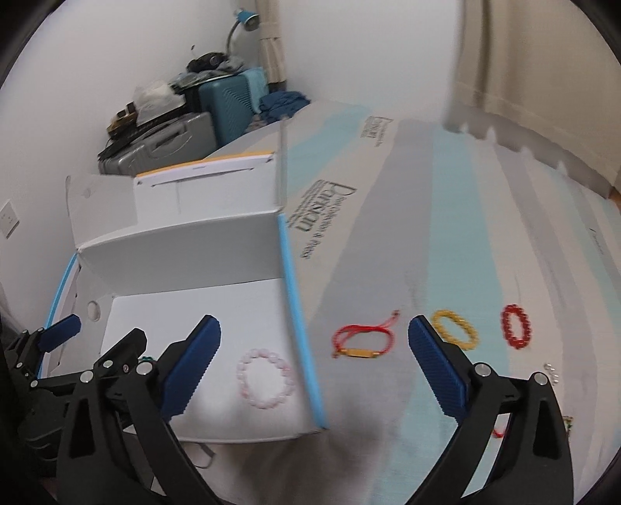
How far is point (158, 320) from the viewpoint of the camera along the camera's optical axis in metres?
0.30

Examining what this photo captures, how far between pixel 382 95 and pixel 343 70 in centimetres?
22.9

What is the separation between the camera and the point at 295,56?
3.029 ft

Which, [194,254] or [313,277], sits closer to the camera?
[194,254]

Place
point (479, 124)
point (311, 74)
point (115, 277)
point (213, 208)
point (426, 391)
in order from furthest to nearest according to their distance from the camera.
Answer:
point (311, 74)
point (479, 124)
point (213, 208)
point (115, 277)
point (426, 391)

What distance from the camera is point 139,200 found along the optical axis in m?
0.43

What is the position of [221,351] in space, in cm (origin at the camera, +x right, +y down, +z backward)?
(-12.4, 12.7, -27.5)

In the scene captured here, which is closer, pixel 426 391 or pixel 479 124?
pixel 426 391

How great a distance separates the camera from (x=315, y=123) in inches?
35.27

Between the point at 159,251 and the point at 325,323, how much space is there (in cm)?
24.7

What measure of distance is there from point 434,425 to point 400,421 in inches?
1.77

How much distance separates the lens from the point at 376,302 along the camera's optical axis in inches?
12.97

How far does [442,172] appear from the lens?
639 mm

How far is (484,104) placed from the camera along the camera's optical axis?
657 millimetres

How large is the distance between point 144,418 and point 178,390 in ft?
0.08

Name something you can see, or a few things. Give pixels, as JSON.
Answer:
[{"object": "curtain", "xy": [543, 78]}, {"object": "yellow bead bracelet", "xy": [454, 328]}, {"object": "red bead bracelet", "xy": [515, 326]}, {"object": "red cord bracelet", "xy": [363, 338]}, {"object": "pink bead bracelet", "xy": [266, 379]}]

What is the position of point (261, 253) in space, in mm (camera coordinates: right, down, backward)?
(-76, 1, -319)

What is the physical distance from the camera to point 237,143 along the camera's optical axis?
0.81 metres
